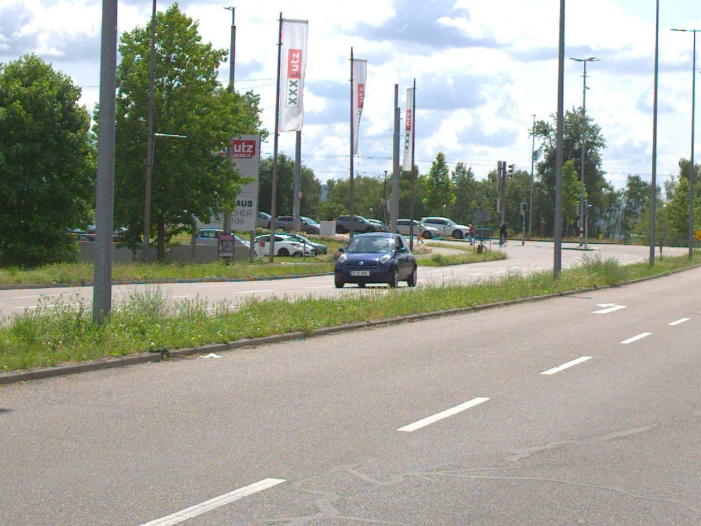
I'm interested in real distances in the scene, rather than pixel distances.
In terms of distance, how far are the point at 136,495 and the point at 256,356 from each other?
32.3ft

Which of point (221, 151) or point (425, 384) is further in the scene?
point (221, 151)

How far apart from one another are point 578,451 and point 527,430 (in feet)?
4.07

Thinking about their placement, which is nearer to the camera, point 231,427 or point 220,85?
point 231,427

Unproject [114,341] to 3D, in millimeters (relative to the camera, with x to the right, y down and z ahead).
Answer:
(-2339, 777, 18968)

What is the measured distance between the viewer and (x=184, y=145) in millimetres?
72941

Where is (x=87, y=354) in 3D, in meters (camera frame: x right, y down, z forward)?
(-2.43, 0.84, 17.68)

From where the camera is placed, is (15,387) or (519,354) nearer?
(15,387)

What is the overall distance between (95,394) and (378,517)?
5.66 metres

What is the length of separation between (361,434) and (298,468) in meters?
1.87

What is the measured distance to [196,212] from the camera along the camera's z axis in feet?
243

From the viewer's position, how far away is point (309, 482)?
11.5 m

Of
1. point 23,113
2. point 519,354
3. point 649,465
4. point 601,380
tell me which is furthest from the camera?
point 23,113

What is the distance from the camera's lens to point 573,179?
1921 inches

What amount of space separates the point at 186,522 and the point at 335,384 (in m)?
7.83

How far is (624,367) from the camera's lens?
21.4 meters

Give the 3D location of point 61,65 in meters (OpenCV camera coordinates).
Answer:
(-9.49, -6.45, 62.67)

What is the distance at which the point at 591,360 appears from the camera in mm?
22257

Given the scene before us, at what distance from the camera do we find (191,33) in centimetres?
7491

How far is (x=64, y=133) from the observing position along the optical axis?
6149cm

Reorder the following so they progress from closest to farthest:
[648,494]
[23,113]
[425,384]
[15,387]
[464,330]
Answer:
1. [648,494]
2. [15,387]
3. [425,384]
4. [464,330]
5. [23,113]

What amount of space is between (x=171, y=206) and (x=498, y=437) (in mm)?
59555

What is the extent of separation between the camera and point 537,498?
11.3m
